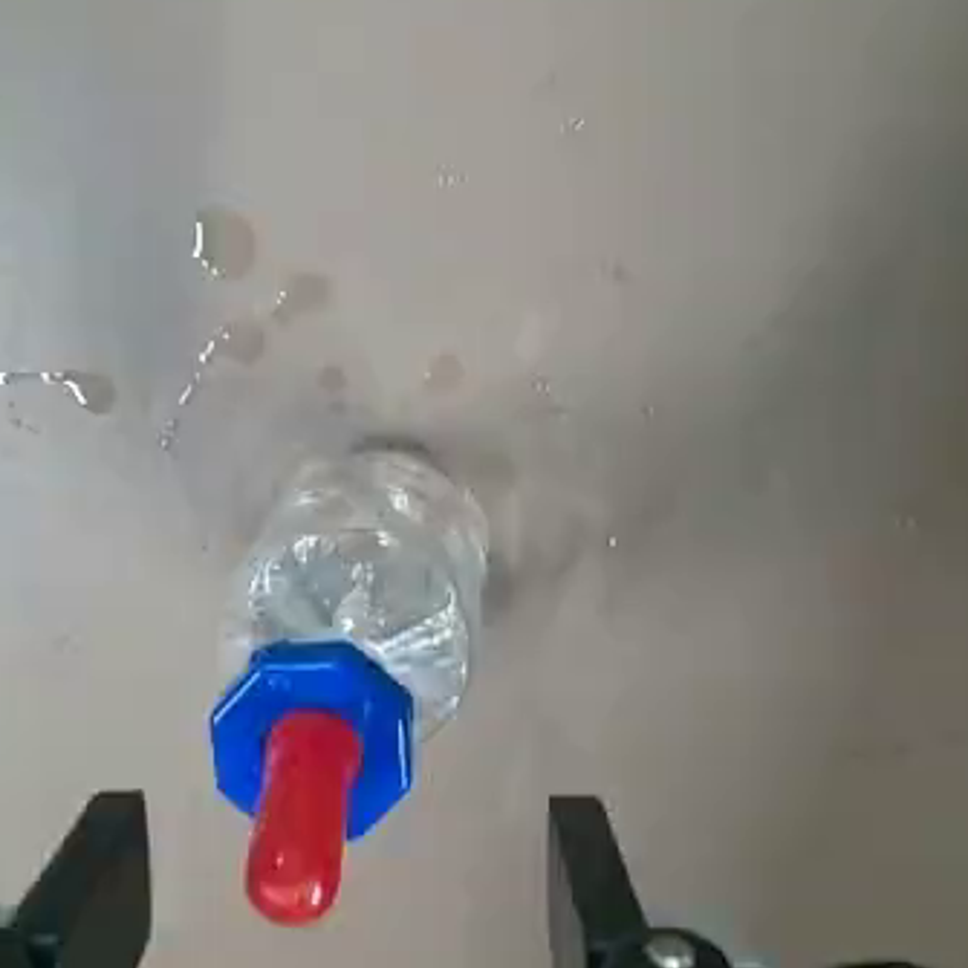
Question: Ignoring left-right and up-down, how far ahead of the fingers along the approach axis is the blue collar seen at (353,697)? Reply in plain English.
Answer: 0.036 m along the approach axis.

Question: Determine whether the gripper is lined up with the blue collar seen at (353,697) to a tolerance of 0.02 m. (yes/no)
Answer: Yes.

